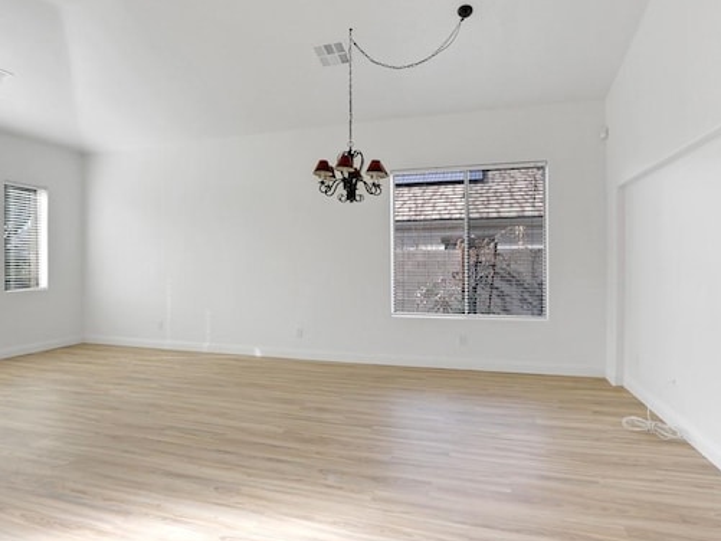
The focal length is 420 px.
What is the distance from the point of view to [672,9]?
298cm

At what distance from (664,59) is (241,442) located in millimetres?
4231

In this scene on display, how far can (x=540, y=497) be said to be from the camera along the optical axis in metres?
2.34

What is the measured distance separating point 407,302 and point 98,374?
3.76 meters

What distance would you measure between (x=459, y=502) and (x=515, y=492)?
0.35 metres

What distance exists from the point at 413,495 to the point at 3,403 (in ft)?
12.8

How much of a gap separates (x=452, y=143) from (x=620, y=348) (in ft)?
9.59

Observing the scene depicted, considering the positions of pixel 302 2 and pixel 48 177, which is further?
pixel 48 177

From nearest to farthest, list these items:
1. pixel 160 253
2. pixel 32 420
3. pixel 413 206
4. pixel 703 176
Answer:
pixel 703 176, pixel 32 420, pixel 413 206, pixel 160 253

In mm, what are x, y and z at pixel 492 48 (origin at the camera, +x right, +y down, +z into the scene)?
(1265, -2131, 3976)

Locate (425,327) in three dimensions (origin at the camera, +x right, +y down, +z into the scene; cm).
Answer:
(80, 70, 522)

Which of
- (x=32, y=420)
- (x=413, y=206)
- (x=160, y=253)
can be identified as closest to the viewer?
(x=32, y=420)

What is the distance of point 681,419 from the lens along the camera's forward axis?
10.3ft

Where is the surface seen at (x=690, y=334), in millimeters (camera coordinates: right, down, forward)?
(2333, 450, 3017)

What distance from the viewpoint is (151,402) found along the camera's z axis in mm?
3963

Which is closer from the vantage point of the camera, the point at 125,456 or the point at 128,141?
the point at 125,456

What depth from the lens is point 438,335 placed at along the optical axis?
17.0ft

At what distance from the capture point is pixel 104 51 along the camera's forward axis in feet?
14.0

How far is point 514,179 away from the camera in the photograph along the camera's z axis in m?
5.04

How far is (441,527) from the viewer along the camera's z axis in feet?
6.85

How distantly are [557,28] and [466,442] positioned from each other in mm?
3603

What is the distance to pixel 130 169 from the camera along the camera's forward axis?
645 cm

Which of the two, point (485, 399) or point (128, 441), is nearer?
point (128, 441)
